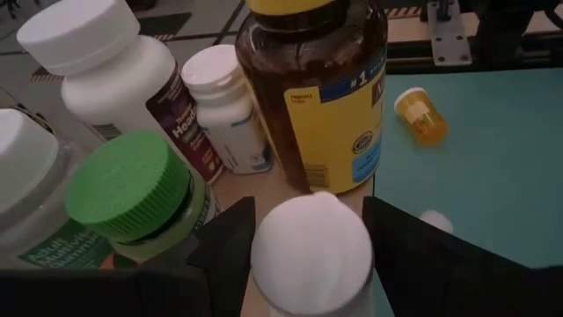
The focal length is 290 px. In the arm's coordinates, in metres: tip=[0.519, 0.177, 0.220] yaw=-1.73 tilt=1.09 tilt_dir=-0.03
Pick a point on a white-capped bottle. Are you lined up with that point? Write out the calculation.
White-capped bottle: at (310, 255)
Spot straight below the gripper: below the image
Offset right in the image ≈ 0.002 m
Offset up in the image ≈ -0.025 m, ignoring height (the point only appears above the landing spot because of the viewpoint)
Image right, in the arm's axes = (cos(yaw), sin(yaw)) = (cos(-1.73), sin(-1.73)) = (-0.159, -0.987)
Image up, in the arm's axes = (-sin(yaw), cos(yaw)) = (0.987, -0.159)
Move = offset right · image right + offset up · image up = 0.002 · (-0.159, -0.987) + (-0.025) · (0.987, -0.159) = (-0.025, 0.002) m
Goal = tip + move = (0.519, 0.177) + (-0.025, 0.002) = (0.494, 0.179) m
Distance to move = √((-0.025)² + 0.002²) = 0.025 m
Lined up (within 0.02 m)? 0.025 ≥ 0.02, so no
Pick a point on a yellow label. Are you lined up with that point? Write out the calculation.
Yellow label: at (330, 132)
Spot straight below the gripper: below the image
Offset right in the image ≈ 0.012 m
Offset up in the image ≈ 0.043 m
Image right, in the arm's axes = (cos(yaw), sin(yaw)) = (cos(-1.73), sin(-1.73)) = (-0.159, -0.987)
Image up, in the arm's axes = (-sin(yaw), cos(yaw)) = (0.987, -0.159)
Move = offset right · image right + offset up · image up = 0.012 · (-0.159, -0.987) + 0.043 · (0.987, -0.159) = (0.041, -0.019) m
Goal = tip + move = (0.519, 0.177) + (0.041, -0.019) = (0.560, 0.158) m
Distance to move = √(0.041² + (-0.019)²) = 0.045 m
Lined up (within 0.02 m)? 0.045 ≥ 0.02, so no
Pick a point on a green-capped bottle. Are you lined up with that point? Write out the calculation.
Green-capped bottle: at (130, 189)
Spot straight below the gripper: below the image
Offset right in the image ≈ -0.063 m
Offset up in the image ≈ 0.004 m
Image right, in the arm's axes = (cos(yaw), sin(yaw)) = (cos(-1.73), sin(-1.73)) = (-0.159, -0.987)
Image up, in the arm's axes = (-sin(yaw), cos(yaw)) = (0.987, -0.159)
Move = offset right · image right + offset up · image up = -0.063 · (-0.159, -0.987) + 0.004 · (0.987, -0.159) = (0.014, 0.062) m
Goal = tip + move = (0.519, 0.177) + (0.014, 0.062) = (0.533, 0.239) m
Distance to move = √(0.014² + 0.062²) = 0.064 m
Lined up (within 0.02 m)? 0.064 ≥ 0.02, so no
